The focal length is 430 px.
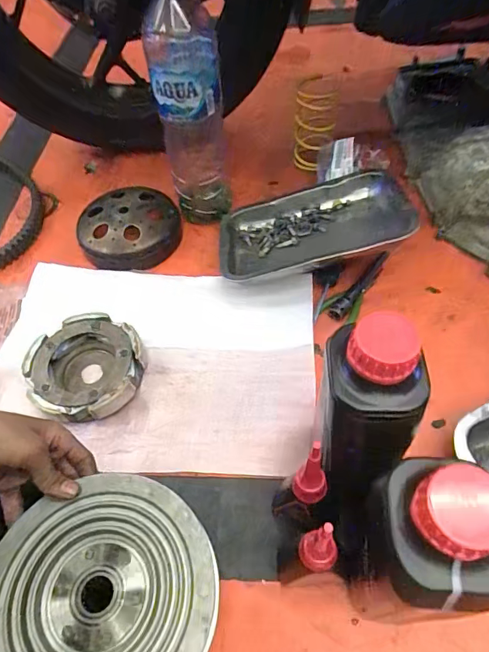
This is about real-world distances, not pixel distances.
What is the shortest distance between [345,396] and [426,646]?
0.845 ft

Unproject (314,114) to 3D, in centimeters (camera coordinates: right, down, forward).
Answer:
(11.5, -34.8, 74.2)

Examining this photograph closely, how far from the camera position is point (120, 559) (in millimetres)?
340

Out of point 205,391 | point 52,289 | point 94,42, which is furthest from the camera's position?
point 94,42

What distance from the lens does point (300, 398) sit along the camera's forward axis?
50.1 centimetres

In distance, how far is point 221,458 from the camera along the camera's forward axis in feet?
1.552

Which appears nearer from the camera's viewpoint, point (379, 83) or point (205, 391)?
point (205, 391)

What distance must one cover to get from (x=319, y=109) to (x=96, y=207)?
0.397 metres

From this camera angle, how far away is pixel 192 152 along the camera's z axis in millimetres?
646

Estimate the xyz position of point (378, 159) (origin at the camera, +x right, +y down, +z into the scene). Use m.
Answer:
(0.212, -0.264, 0.707)

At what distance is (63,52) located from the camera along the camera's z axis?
84.0cm

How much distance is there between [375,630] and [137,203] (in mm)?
634

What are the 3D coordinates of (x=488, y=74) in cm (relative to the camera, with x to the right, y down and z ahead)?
(48.5, -49.6, 89.5)

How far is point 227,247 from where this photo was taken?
2.160ft

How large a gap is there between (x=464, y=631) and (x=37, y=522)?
381mm

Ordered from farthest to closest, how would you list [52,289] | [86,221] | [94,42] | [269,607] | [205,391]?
[94,42], [86,221], [52,289], [205,391], [269,607]

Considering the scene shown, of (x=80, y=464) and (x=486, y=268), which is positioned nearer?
(x=80, y=464)

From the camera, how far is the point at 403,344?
0.267 metres

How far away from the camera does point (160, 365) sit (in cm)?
54.5

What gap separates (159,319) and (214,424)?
171mm

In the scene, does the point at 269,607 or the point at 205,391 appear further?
the point at 205,391

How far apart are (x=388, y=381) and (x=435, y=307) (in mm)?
357

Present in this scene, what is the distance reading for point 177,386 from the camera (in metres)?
0.533
